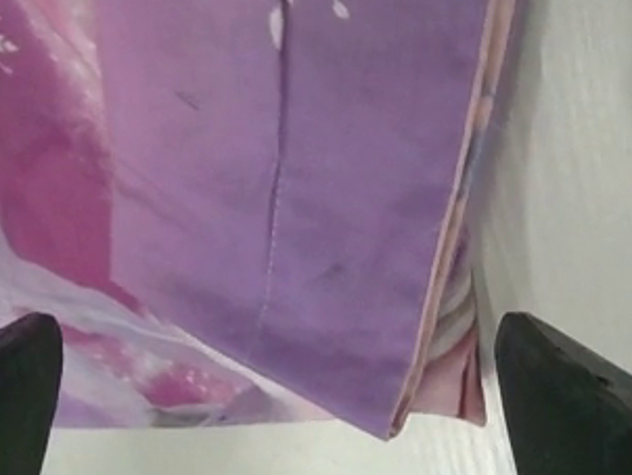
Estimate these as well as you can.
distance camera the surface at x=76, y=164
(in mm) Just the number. 286
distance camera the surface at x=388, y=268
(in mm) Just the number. 212
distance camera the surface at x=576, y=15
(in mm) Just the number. 169
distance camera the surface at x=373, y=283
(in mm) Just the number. 216
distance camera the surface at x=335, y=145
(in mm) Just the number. 206
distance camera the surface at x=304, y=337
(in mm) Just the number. 232
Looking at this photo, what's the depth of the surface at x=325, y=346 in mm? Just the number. 230
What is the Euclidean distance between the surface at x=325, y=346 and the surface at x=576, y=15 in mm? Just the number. 110
